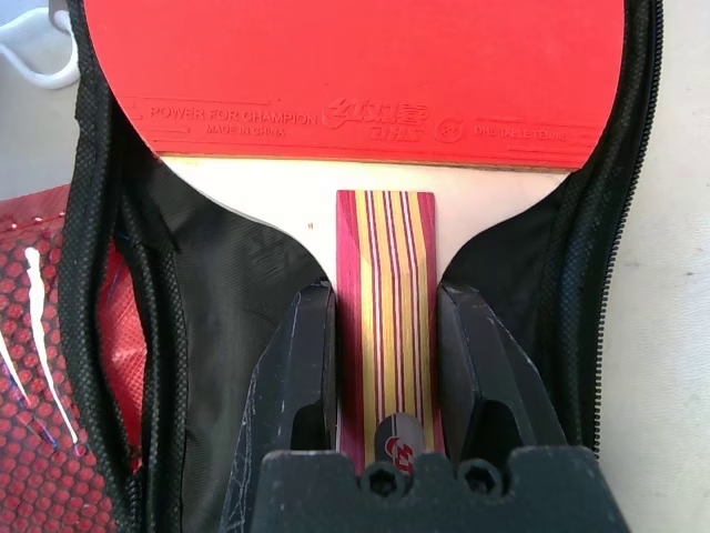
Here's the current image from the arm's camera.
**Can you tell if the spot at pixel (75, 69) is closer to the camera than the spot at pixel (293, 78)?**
No

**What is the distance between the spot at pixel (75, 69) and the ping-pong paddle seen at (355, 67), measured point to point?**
100 millimetres

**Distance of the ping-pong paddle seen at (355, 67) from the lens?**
108 millimetres

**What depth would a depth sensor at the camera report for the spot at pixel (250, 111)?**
105 millimetres

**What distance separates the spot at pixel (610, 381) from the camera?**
113 millimetres

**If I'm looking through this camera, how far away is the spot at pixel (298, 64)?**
106 millimetres

